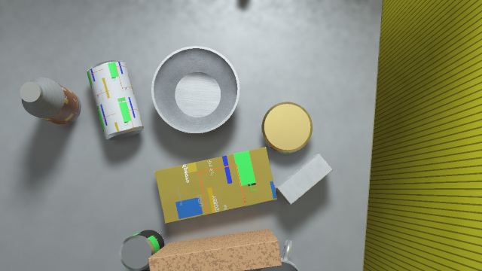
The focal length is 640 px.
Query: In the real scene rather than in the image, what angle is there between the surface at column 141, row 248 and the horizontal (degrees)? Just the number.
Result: 0
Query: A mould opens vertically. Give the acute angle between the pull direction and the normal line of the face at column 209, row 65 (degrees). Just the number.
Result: 51
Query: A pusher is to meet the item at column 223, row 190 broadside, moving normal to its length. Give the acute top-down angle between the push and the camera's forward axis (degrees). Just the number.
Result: 12
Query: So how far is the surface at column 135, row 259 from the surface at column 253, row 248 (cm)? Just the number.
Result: 20.9
